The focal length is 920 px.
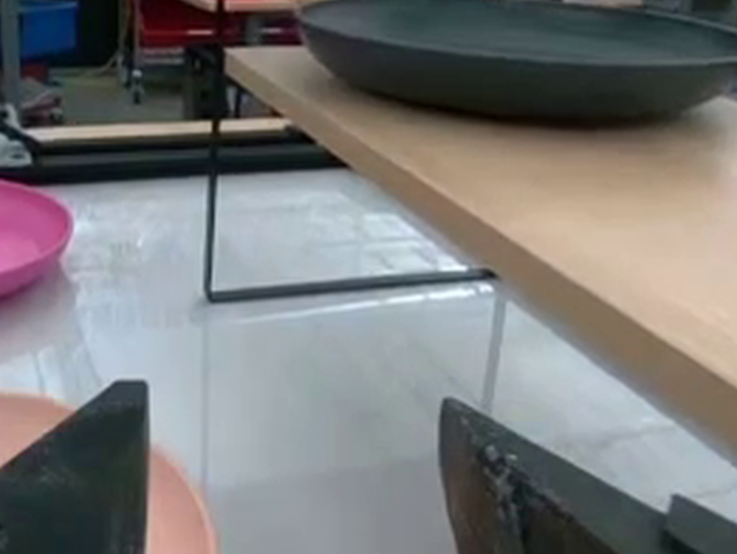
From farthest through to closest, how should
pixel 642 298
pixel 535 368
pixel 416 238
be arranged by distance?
1. pixel 416 238
2. pixel 535 368
3. pixel 642 298

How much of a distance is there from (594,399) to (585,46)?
16.9 centimetres

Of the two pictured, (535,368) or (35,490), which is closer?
(35,490)

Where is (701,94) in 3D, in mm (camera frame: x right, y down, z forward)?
(122, -69, 372)

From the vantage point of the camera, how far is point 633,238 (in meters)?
0.265

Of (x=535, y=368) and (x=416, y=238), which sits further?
(x=416, y=238)

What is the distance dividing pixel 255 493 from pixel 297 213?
34.1 cm

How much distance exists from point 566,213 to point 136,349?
0.852ft

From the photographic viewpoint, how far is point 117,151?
0.743 m

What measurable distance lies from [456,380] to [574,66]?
18.7 cm

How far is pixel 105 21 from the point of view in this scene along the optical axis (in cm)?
369.6

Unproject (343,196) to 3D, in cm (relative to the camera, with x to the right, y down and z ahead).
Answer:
(-2.3, -6.3, 72.4)

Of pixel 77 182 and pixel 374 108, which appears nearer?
pixel 374 108

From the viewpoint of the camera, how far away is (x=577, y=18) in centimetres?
47.4

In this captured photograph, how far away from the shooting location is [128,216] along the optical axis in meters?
0.639

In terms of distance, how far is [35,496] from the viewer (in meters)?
0.072

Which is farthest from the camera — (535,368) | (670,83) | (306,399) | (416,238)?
(416,238)

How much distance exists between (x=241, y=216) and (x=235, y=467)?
31.0 centimetres

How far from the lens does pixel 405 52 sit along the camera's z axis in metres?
0.347

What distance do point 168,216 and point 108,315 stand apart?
167 mm

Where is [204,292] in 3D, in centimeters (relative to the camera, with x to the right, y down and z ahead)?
(-9.6, 0.9, 52.4)

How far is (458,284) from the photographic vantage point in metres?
0.586

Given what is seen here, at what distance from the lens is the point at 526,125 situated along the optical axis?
36.7 centimetres
